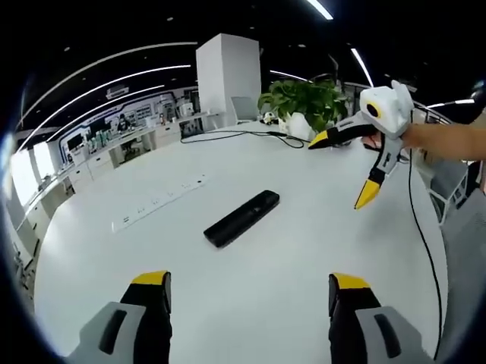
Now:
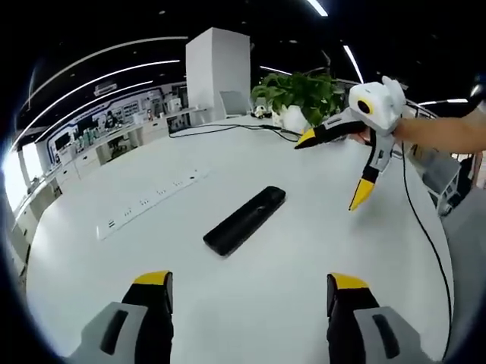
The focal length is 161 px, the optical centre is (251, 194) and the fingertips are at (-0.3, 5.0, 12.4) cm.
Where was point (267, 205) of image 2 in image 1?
[262, 207]
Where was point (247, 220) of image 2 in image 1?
[244, 219]
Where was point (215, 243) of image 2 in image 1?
[213, 236]
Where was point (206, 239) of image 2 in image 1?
[206, 233]
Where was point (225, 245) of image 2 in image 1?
[222, 238]
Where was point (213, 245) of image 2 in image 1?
[211, 238]
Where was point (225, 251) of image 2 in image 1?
[221, 243]
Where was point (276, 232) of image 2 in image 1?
[275, 232]
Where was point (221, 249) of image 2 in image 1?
[218, 241]
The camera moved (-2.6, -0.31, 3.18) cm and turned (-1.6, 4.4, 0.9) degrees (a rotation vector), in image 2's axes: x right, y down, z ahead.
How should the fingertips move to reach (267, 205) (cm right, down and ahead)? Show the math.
In image 1: (262, 207)
Lens distortion: small
Corrected for the turn = (262, 207) rotated by (1.6, -4.4, -0.9) degrees = (250, 202)
Shift in x = 250 - 267 = -17 px
Pixels from centre = 250 - 251 = -1 px
Depth = (focal length * move right - pixels from centre * move ahead) / shift = (161 * (-2.6) - (-1) * 3.18) / (-17) = (-418.6 - (-3.18)) / (-17) = -415.42 / (-17) = 24.4 cm
Right of the camera = (x - centre x) * depth / focal length = (267 - 251) * 24.4 / 161 = 2.4 cm
Down from the camera = (y - centre y) * depth / focal length = (205 - 194) * 24.4 / 161 = 1.7 cm
Offset = (right, down, depth) - fingertips = (2.4, 1.7, 24.4) - (-0.3, 5.0, 12.4) = (2.7, -3.3, 12.0) cm
Would closing now pinch that exact spot? no
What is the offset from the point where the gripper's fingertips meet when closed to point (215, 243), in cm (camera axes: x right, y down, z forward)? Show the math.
In image 1: (213, 236)
Lens distortion: small
Corrected for the turn = (213, 236) rotated by (1.6, -4.4, -0.9) degrees = (201, 233)
Shift in x = 201 - 215 = -14 px
Pixels from centre = 201 - 251 = -50 px
Depth = (focal length * move right - pixels from centre * move ahead) / shift = (161 * (-2.6) - (-50) * 3.18) / (-14) = (-418.6 - (-159)) / (-14) = -259.6 / (-14) = 18.5 cm
Right of the camera ~ -4.4 cm
Down from the camera ~ 6.0 cm
Offset = (right, down, depth) - fingertips = (-4.4, 6.0, 18.5) - (-0.3, 5.0, 12.4) = (-4.1, 1.0, 6.1) cm
Would closing now pinch that exact spot? no
